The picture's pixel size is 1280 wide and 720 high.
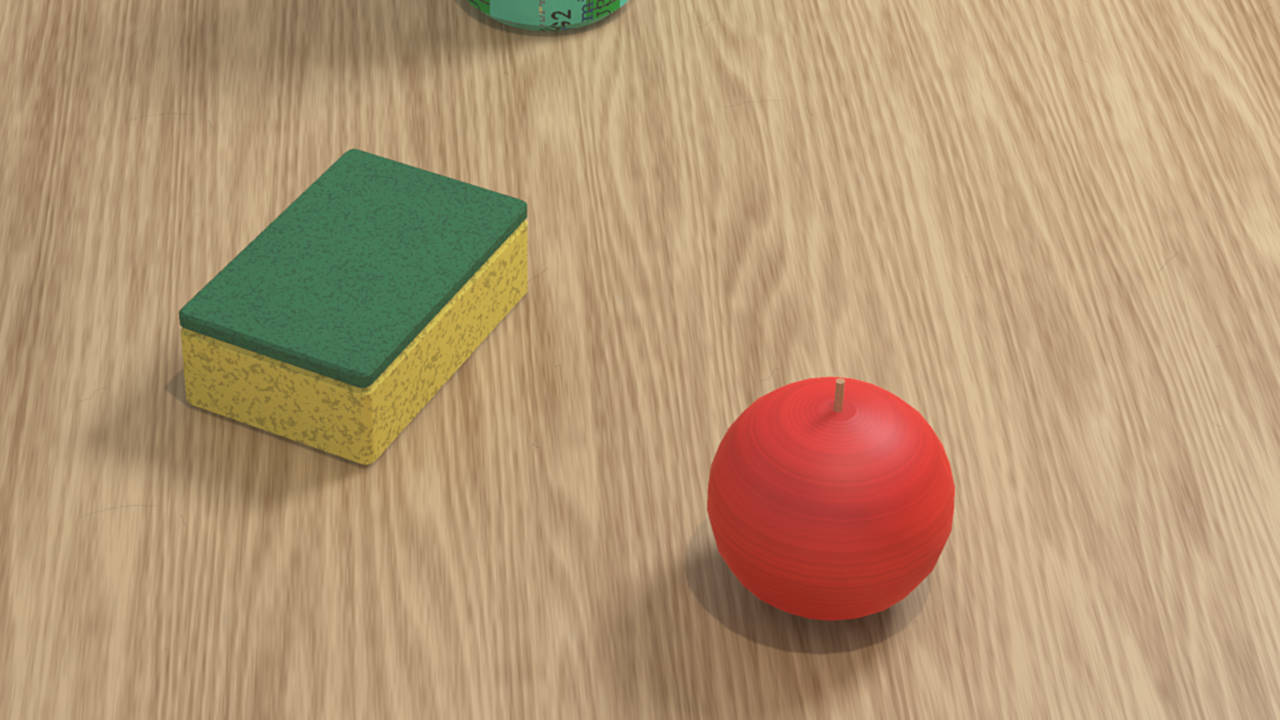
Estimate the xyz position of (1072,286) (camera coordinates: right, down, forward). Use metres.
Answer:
(0.144, -0.024, 0.979)

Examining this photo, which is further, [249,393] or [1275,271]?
[1275,271]

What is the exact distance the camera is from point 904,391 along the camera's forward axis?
93.3 cm

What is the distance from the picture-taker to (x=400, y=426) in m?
0.906

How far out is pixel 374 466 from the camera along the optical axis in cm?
89.7

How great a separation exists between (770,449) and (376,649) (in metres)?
0.126

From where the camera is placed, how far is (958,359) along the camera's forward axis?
94.6cm

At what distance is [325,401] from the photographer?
2.909 ft

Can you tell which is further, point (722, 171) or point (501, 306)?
point (722, 171)

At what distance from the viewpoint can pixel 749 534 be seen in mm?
816

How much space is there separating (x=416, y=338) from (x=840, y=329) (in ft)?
0.478

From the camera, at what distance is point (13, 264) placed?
0.975 metres

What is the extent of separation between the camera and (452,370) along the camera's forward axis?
929 mm

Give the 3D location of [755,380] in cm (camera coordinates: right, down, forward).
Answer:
(3.7, 0.7, 93.5)

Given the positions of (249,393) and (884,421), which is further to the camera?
(249,393)

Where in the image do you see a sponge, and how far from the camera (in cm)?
(355, 304), 90.1 cm

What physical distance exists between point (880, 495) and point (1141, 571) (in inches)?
4.12

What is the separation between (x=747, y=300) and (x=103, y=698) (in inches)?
10.44
